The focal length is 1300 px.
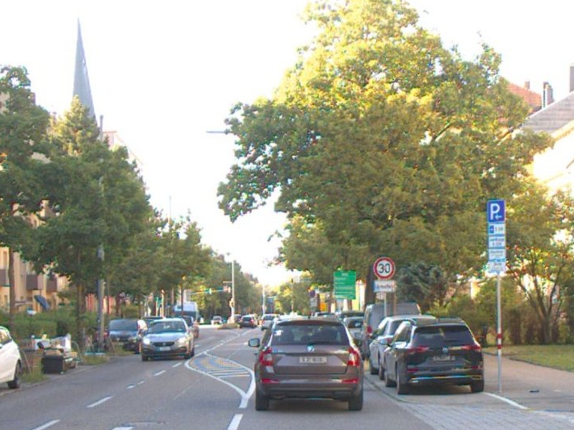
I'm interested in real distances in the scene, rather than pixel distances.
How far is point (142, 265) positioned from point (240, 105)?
71.8 ft

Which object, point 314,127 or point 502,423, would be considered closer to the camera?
point 502,423

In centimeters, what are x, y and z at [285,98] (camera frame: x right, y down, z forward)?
(-4, -371, 4390)

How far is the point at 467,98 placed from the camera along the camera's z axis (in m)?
45.5

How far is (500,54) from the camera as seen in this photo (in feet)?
157

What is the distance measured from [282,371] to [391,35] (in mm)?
29921

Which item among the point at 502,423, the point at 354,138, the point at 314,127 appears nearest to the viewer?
the point at 502,423

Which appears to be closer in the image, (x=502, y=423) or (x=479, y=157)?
(x=502, y=423)

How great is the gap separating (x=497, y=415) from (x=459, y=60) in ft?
94.7

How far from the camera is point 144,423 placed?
18.5 meters

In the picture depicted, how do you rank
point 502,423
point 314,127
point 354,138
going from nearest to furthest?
point 502,423 < point 354,138 < point 314,127

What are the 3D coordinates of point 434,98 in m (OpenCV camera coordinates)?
(4.96, -3.73, 43.95)

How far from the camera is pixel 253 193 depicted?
1798 inches

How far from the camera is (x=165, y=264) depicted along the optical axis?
67.3 metres

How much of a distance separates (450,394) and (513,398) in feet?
8.91

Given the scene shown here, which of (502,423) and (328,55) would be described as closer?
(502,423)

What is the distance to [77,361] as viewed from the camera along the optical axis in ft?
145

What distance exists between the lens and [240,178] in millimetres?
46557

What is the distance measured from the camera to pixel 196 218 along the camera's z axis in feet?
261

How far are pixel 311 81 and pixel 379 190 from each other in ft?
21.4

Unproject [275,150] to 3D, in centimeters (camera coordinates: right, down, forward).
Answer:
(-40, -226, 4851)

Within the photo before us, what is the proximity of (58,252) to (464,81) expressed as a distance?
50.1 ft

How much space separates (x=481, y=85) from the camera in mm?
46463
